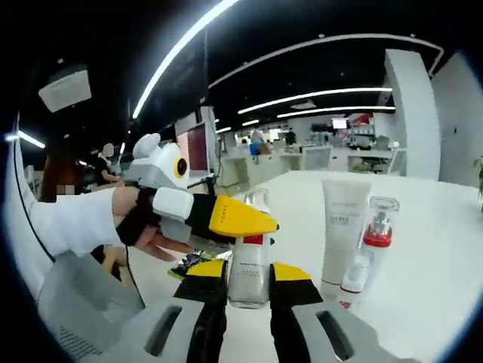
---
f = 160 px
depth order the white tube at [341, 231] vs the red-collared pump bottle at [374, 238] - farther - the white tube
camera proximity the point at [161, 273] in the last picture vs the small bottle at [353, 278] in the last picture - the small bottle at [353, 278] in the last picture
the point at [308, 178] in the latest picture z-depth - 36.8 inches
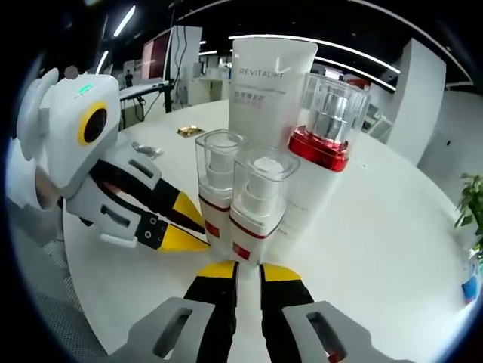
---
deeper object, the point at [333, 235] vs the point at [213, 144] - the point at [333, 235]
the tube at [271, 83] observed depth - 3.2 inches
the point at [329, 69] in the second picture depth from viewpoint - 132.3 inches
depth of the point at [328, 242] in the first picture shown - 7.2 inches
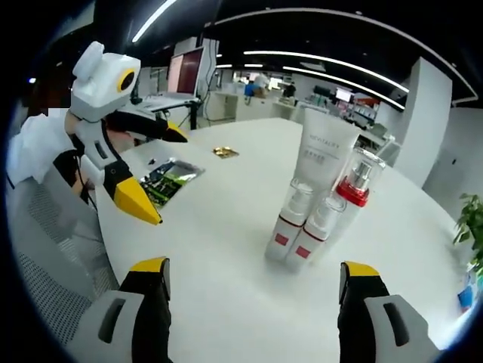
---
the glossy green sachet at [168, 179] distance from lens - 12.6 inches
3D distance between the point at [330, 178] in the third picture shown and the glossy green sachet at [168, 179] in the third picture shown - 12.4 inches
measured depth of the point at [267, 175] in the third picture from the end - 116.2 inches
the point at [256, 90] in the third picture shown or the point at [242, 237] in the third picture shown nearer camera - the point at [242, 237] in the third picture shown
